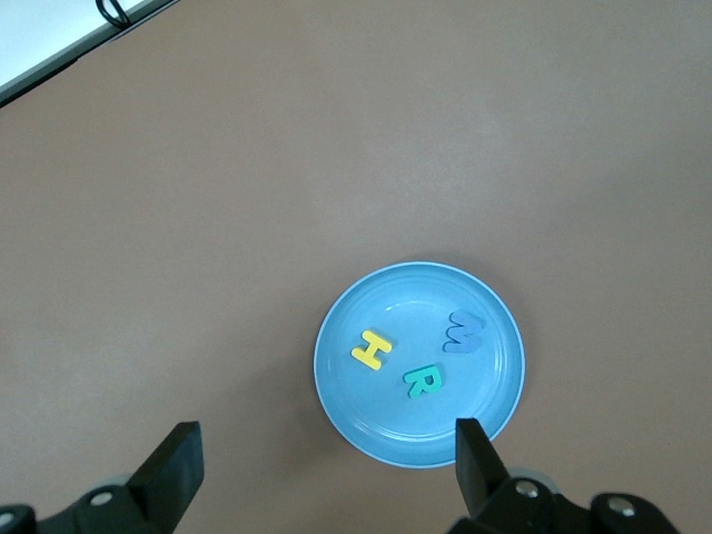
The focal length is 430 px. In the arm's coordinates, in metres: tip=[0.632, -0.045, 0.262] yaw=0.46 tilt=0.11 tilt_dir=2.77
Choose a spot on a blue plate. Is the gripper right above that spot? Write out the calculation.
Blue plate: at (391, 302)
Spot straight below the gripper: (364, 319)
Error right in the picture ≈ 0.025 m
Error up in the picture ≈ 0.018 m
Picture right, in the arm's axes = (cos(yaw), sin(yaw)) = (cos(0.46), sin(0.46)) = (0.896, 0.444)
Picture up, in the arm's axes = (-sin(yaw), cos(yaw)) = (-0.444, 0.896)
Move = error right · picture right + error up · picture up = 0.025 · (0.896, 0.444) + 0.018 · (-0.444, 0.896) = (0.014, 0.027) m
Goal = tip + move = (0.632, -0.045) + (0.014, 0.027) = (0.646, -0.018) m
Distance to move = √(0.014² + 0.027²) = 0.030 m
Lined up (within 0.02 m)? 0.030 ≥ 0.02, so no
